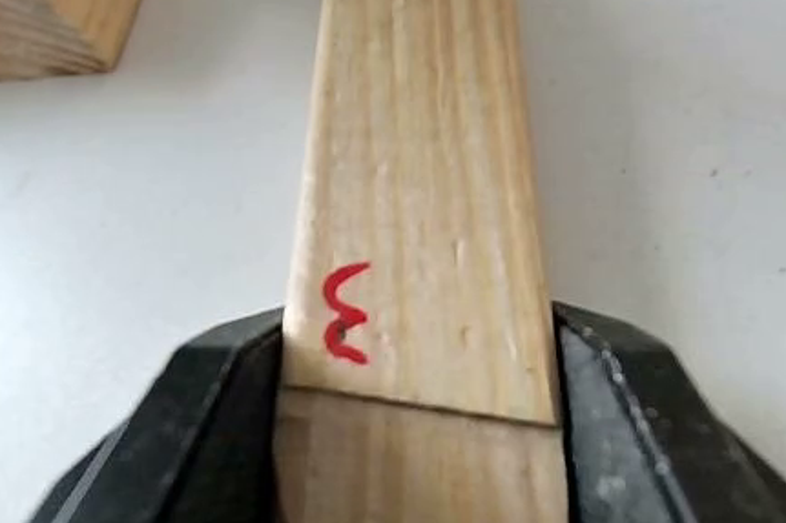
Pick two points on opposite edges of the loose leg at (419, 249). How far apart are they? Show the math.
Physical size ~ 3.9 cm
Opposite edges: (294, 251), (538, 248)
Size in the image = sqrt((538 - 294)**2 + (251 - 248)**2) = 244 px
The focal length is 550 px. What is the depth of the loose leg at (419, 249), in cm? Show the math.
Distance from the camera = focal length * physical size / size in the image = 550 * 3.9 / 244 = 8.8 cm
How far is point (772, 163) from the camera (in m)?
0.109
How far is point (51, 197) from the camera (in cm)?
12.4
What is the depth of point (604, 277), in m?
0.101
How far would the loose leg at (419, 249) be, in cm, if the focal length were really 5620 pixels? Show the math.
Distance from the camera = focal length * physical size / size in the image = 5620 * 3.9 / 244 = 89.8 cm
